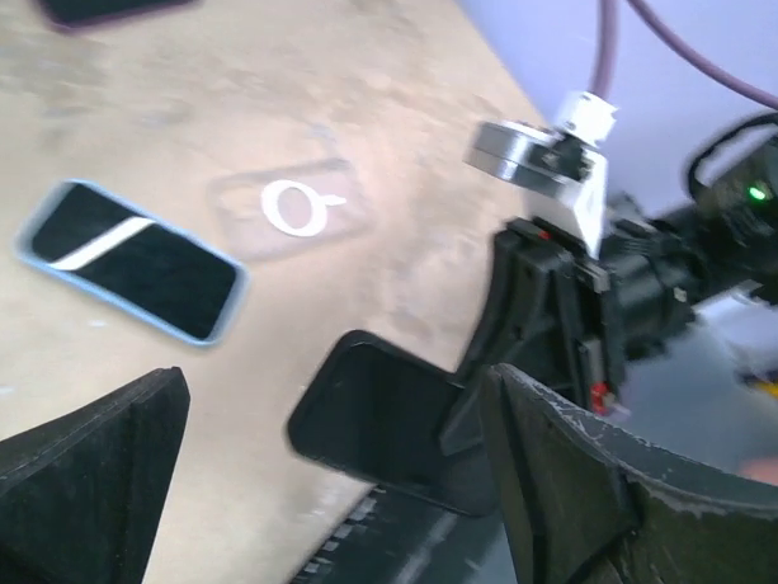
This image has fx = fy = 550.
**Determine whether the phone @ 95,241 is within 170 mm of the end-effector fingertips.**
No.

